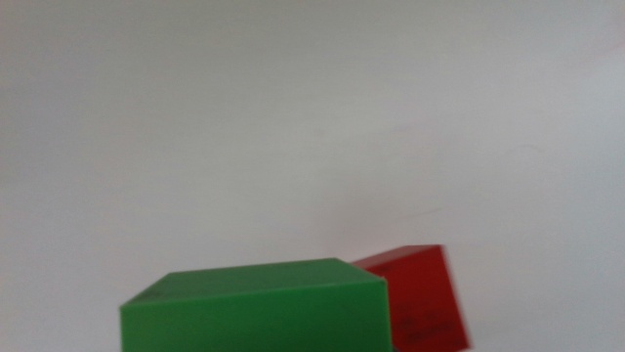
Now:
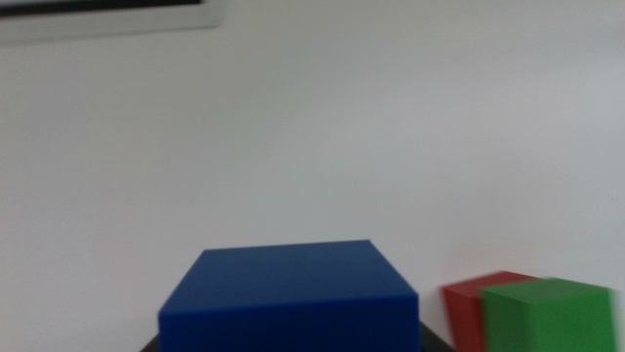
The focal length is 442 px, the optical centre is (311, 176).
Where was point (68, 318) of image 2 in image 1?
out of view
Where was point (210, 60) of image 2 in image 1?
out of view
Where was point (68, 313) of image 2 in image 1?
out of view
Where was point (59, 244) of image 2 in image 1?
out of view
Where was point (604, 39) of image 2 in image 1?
out of view
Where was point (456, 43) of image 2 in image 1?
out of view
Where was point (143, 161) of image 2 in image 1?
out of view
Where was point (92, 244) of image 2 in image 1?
out of view
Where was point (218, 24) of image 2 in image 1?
out of view
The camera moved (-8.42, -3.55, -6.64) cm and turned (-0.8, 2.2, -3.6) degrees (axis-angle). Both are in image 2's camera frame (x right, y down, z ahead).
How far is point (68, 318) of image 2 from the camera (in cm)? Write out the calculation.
Same point in image 1: out of view, so can't triangulate
Depth ~ 27.8 cm
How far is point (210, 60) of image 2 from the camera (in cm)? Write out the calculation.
Same point in image 1: out of view, so can't triangulate
Depth ~ 29.3 cm
